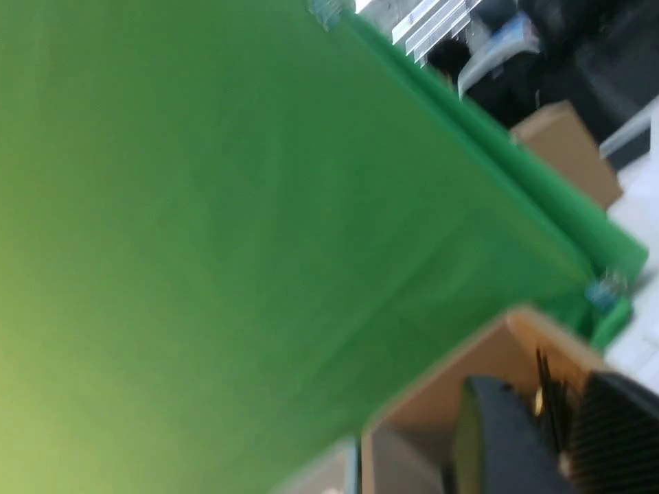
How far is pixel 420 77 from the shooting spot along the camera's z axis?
25.59 inches

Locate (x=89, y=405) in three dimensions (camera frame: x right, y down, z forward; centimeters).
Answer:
(-27.5, 18.2, 70.7)

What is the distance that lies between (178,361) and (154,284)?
3.62 inches

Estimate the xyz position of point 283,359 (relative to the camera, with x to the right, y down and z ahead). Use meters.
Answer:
(-0.051, 0.125, 0.687)

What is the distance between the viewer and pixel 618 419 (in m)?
0.094

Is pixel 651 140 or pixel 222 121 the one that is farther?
pixel 651 140

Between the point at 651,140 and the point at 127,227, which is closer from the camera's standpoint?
the point at 127,227

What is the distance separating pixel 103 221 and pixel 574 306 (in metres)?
0.512

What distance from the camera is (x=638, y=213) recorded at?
0.924 metres

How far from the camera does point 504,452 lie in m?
0.083

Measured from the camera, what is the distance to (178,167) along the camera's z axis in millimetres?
661

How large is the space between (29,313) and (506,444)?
0.709 metres

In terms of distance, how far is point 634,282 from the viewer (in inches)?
26.84

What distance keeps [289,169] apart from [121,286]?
0.228 metres

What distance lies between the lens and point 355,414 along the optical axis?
0.693 m

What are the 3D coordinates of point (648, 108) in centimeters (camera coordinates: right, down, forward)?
(67.5, -29.3, 135.4)

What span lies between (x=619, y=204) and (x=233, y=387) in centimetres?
68.6

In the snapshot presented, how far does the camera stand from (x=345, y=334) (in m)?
0.679

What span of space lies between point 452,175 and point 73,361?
0.468m

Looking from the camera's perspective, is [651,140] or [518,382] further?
[651,140]

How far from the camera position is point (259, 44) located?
2.100 ft
